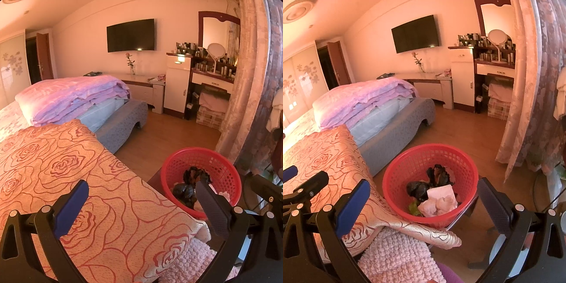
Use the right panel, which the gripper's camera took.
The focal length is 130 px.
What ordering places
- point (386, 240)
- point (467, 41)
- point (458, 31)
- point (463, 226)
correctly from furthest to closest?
point (458, 31) → point (467, 41) → point (463, 226) → point (386, 240)

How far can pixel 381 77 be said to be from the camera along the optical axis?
2308mm

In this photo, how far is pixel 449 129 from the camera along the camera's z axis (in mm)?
1324

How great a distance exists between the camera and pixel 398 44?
1.86 metres

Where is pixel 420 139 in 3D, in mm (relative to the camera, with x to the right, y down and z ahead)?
(-38, -20, 1270)

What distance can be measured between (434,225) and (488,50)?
1.67 m

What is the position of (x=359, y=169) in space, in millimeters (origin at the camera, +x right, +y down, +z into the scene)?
(-149, 64, 276)

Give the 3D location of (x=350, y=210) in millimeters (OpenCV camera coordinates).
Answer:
(-49, 45, 70)

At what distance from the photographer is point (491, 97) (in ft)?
4.27

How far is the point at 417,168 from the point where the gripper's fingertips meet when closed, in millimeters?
241

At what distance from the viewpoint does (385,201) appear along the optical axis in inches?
9.77

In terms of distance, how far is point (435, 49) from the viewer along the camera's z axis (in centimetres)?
163.7

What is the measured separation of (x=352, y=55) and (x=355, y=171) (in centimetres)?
428.3

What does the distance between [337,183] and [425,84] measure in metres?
1.69

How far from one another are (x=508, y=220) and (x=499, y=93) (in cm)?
151.5

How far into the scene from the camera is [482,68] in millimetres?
1101

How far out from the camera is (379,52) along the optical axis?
2333 mm

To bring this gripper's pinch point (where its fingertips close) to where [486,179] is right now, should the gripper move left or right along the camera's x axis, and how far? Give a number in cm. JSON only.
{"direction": "right", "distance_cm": 4.9}

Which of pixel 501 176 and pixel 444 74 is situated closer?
pixel 501 176

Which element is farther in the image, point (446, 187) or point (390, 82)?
point (390, 82)

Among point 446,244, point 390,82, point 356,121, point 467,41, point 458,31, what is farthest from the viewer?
point 458,31

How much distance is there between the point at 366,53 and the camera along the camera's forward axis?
2590mm

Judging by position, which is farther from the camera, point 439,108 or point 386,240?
point 439,108

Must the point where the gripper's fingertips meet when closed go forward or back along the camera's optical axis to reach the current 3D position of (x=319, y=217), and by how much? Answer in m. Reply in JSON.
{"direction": "back", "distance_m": 0.078}

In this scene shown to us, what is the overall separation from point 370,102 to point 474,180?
932 millimetres

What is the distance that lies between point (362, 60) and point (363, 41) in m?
0.59

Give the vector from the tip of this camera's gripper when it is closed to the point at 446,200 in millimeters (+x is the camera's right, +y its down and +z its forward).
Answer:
(43, 76, 113)
